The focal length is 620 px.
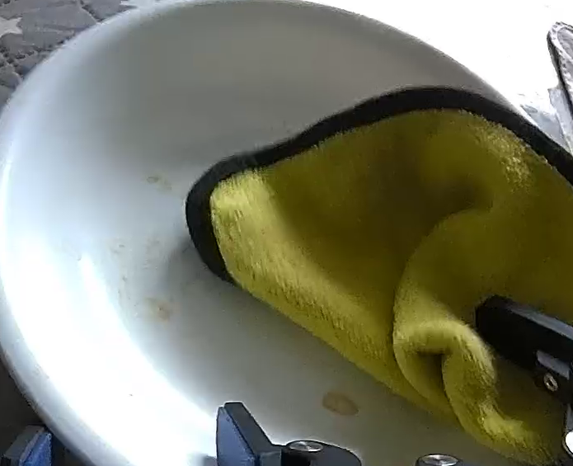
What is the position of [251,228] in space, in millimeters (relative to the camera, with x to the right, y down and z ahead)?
(-11, -1, 187)

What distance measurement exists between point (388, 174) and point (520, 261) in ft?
0.169

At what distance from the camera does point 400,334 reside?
181 mm

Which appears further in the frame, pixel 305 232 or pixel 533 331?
pixel 305 232

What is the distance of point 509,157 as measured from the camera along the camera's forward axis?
0.616ft

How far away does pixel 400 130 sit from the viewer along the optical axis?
0.650 ft

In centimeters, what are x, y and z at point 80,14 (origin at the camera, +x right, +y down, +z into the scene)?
(-10.2, -11.6, 29.5)

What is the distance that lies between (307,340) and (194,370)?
42mm

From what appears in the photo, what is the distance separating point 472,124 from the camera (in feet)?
0.630

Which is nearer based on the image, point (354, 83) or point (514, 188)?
point (514, 188)

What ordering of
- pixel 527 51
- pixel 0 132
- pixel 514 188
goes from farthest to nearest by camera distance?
pixel 527 51, pixel 514 188, pixel 0 132

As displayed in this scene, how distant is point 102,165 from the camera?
19.3cm

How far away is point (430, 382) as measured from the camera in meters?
0.181

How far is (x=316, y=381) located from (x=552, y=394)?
0.244 feet

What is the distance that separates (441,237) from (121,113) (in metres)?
0.114

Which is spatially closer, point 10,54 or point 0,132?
point 0,132

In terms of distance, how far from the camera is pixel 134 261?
186mm

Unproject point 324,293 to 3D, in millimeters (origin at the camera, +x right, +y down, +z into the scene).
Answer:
(12, 18, 188)

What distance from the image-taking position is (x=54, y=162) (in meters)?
0.178

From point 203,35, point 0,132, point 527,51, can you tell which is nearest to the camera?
point 0,132

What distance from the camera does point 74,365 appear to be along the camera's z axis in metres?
0.141

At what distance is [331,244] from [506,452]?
0.085 metres

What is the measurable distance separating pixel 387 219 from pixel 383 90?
0.063 m
